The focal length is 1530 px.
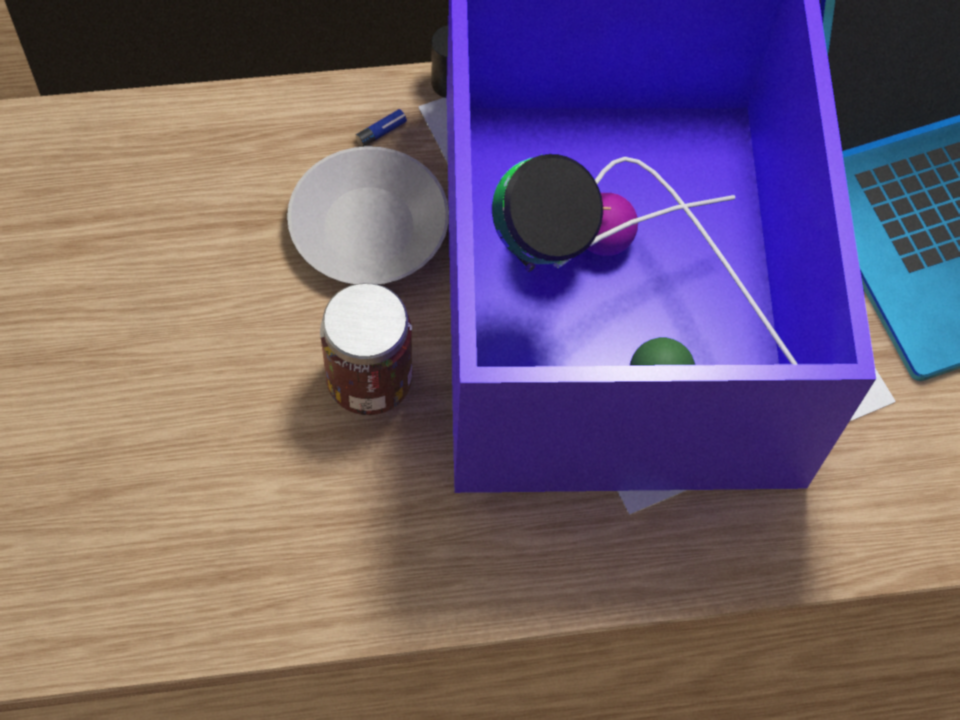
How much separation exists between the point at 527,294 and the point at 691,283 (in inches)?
5.87

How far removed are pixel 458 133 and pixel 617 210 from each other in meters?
0.218

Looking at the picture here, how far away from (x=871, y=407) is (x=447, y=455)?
373 mm

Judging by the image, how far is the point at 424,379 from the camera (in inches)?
52.50

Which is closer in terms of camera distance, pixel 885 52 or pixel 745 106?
pixel 885 52

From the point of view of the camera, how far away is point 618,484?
1278mm

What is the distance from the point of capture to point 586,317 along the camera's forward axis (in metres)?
1.359

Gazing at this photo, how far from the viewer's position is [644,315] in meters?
1.362

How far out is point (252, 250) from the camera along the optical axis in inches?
54.48

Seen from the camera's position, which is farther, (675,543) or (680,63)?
(680,63)

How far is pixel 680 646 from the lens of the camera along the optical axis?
2.167m

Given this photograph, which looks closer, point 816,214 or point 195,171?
point 816,214

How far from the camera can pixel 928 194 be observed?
1421 millimetres

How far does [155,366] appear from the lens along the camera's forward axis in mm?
1330

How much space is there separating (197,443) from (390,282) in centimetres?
22.6

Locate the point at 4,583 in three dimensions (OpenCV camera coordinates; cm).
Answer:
(-38.6, 18.2, 124.1)

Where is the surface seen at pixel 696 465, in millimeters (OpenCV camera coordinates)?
(176, 86, 1244)

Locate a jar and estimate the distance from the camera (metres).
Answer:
(367, 349), 1.219 metres
